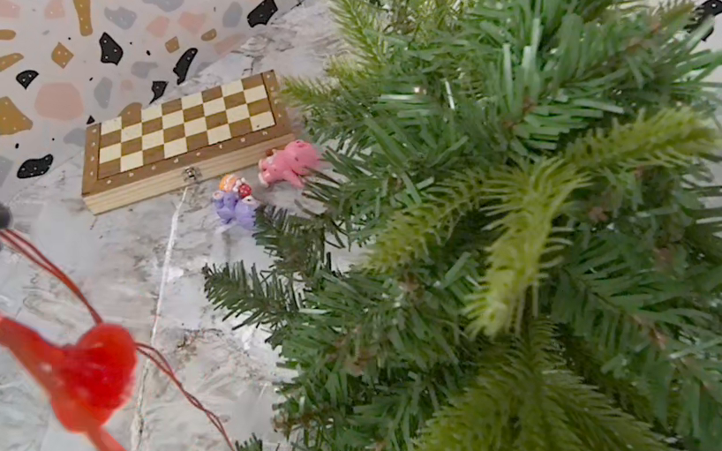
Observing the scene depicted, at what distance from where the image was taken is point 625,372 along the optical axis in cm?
20.7

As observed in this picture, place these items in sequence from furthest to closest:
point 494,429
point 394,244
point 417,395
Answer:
1. point 417,395
2. point 494,429
3. point 394,244

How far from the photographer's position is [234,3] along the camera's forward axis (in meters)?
0.867

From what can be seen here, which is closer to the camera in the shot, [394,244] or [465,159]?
[394,244]

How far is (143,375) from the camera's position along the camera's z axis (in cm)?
50.6

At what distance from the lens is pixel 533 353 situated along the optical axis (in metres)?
0.217

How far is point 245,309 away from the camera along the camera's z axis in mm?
312

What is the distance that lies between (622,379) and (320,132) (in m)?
0.148

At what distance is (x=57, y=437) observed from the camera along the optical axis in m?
0.480

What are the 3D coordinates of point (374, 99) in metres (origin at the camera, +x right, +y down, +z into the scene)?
(0.005, -0.052, 0.257)

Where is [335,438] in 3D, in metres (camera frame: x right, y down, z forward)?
(-0.011, 0.073, 0.223)

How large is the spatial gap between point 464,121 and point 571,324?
0.082m

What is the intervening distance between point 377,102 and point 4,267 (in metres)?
0.541

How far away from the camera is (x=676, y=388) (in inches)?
7.84

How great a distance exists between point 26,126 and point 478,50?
70.6 cm

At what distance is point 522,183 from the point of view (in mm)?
163
